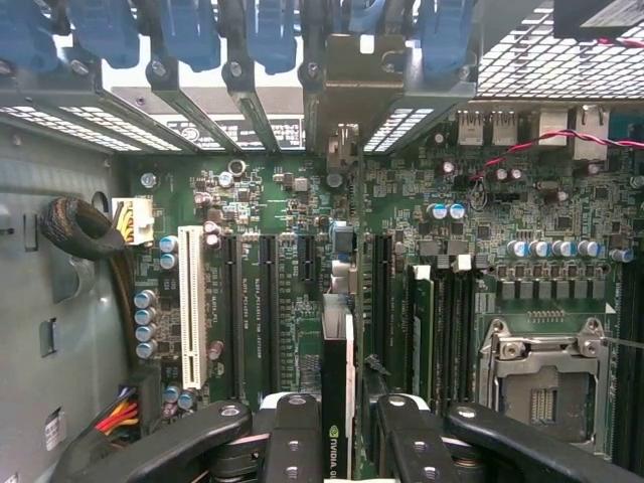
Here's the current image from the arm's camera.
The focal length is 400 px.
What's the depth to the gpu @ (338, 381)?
Roughly 12.6 centimeters.
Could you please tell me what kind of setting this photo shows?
Inside an open computer case
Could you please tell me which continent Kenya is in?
Kenya is in Africa.
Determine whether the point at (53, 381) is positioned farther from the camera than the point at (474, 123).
No.
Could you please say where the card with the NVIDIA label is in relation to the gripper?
The card is between the two black fingers of the gripper.
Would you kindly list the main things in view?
Green circuit board, graphics card, slots, capacitors, cables, blue clips, gripper fingers
